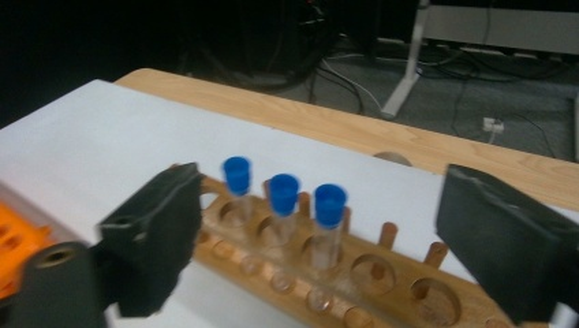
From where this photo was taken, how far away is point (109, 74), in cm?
123.2cm
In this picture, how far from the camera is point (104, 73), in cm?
120.6cm
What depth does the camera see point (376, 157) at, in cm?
33.8cm
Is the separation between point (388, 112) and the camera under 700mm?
No
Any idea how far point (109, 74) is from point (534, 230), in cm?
147.1cm
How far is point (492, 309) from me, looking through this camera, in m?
0.136m
